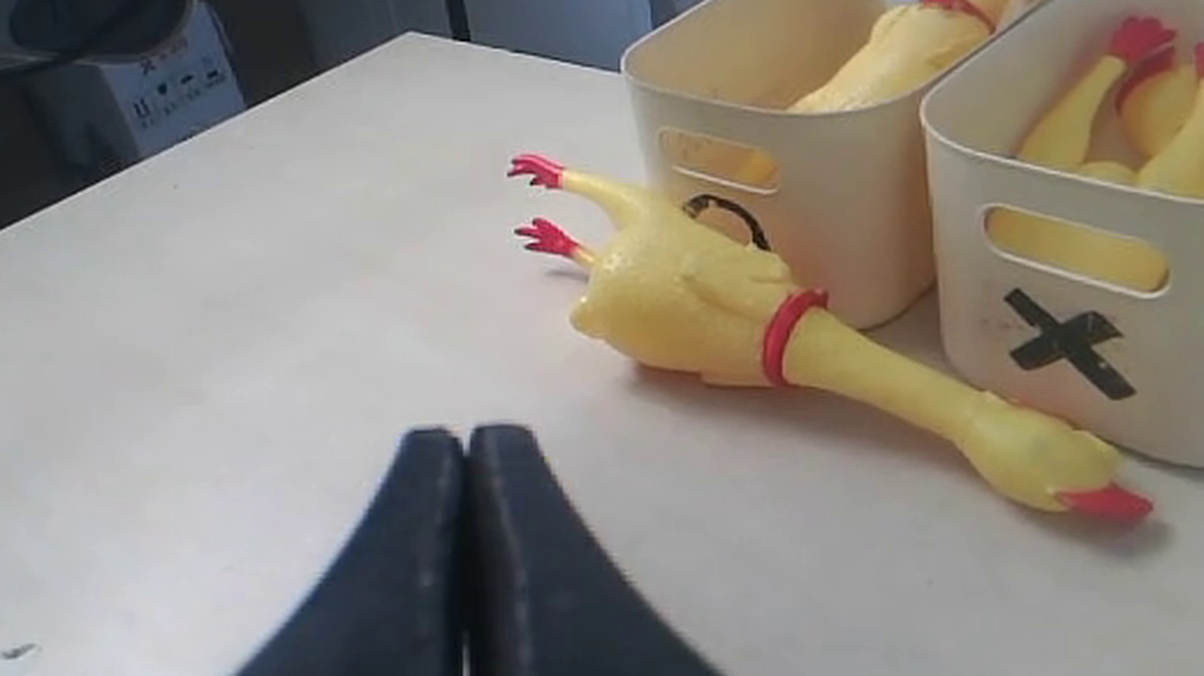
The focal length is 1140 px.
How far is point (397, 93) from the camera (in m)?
1.09
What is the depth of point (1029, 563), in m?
0.48
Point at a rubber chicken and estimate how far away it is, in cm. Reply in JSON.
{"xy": [705, 304], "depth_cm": 57.9}
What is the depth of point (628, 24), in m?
1.51
